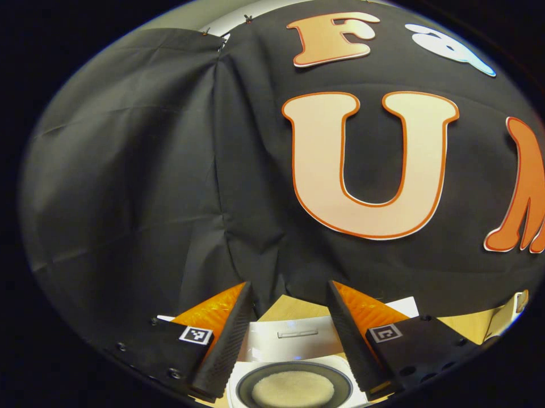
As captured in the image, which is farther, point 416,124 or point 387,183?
point 387,183

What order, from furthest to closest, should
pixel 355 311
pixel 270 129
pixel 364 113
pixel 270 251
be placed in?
pixel 270 251, pixel 270 129, pixel 364 113, pixel 355 311

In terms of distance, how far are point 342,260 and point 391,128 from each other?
304 millimetres

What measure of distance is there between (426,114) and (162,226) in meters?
0.611

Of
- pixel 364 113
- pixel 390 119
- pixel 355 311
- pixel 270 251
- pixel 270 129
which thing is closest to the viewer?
pixel 355 311

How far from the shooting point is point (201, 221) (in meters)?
0.479

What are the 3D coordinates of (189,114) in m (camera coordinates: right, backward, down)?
(-0.244, -0.428, -0.292)

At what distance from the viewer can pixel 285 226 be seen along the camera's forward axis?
1.465ft

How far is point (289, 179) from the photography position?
1.267 ft

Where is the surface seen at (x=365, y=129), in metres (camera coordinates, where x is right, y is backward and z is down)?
(0.145, -0.239, -0.137)

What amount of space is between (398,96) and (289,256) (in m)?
0.476

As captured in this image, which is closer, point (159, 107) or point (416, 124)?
point (416, 124)

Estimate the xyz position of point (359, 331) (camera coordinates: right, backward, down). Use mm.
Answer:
(43, -64, 76)

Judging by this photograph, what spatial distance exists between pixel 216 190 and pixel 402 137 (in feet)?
1.524

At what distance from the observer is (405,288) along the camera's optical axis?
0.882 ft

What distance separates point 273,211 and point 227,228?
15.2 cm

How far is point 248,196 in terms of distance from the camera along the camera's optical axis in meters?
0.469

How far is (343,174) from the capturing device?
288 millimetres

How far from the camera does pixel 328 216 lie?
12.76 inches

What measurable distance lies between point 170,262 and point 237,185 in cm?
31.3

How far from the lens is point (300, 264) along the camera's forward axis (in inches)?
17.60

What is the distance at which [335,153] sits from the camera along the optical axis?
287 millimetres
